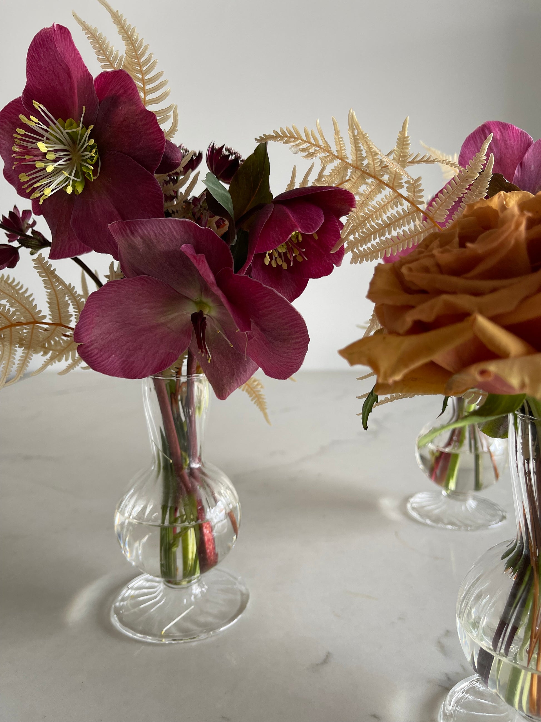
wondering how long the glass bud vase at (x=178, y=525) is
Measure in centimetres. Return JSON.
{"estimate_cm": 10.9}

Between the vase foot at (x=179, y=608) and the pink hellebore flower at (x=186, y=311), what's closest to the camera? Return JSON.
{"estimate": "pink hellebore flower"}

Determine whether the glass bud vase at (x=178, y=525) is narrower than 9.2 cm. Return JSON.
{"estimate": true}

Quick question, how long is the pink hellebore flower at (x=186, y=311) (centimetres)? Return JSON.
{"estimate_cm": 7.4}

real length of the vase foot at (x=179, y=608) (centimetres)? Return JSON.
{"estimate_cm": 5.9}

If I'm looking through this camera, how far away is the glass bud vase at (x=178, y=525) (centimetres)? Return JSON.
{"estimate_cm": 37.0}

